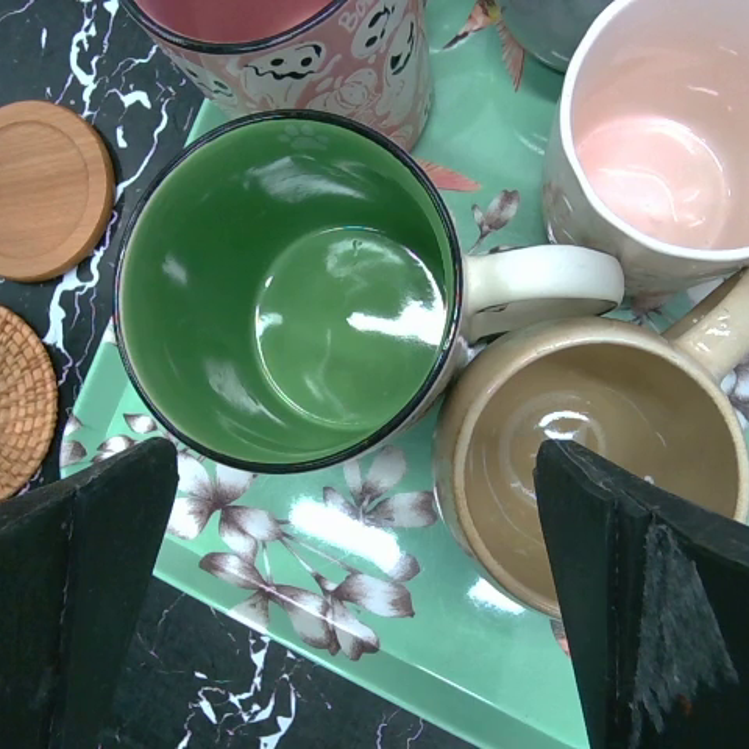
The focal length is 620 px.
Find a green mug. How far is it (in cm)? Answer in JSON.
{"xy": [301, 303], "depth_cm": 27.1}
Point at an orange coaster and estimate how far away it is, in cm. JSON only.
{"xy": [31, 170], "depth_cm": 30.2}
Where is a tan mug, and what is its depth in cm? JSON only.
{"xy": [614, 386], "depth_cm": 22.5}
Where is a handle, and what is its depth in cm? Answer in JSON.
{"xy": [724, 326], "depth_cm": 18.4}
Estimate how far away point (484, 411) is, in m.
0.24
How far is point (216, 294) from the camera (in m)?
0.23
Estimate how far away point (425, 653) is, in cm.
27.2
